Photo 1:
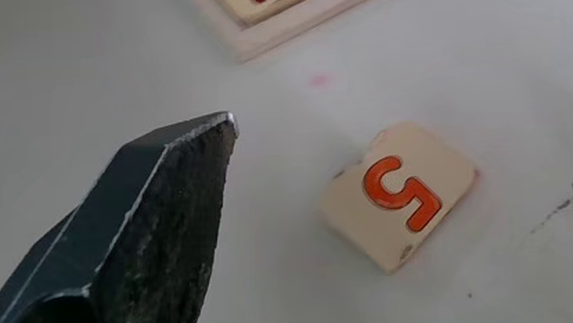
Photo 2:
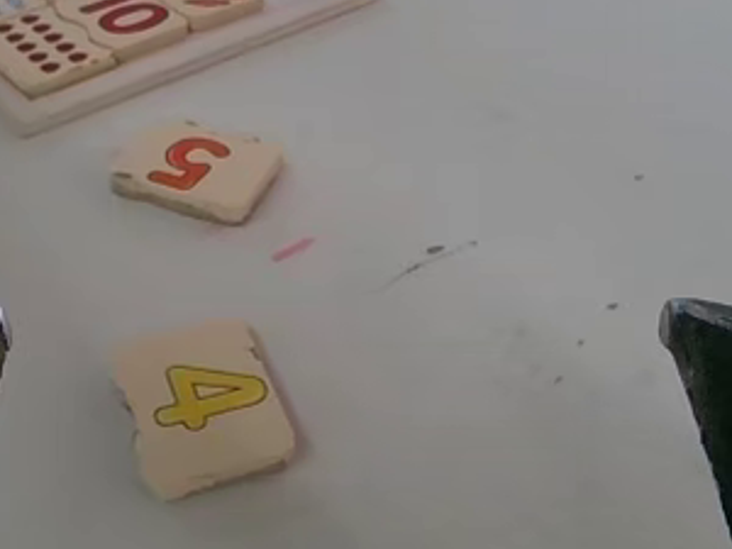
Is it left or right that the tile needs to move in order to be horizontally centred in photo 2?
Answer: Right.
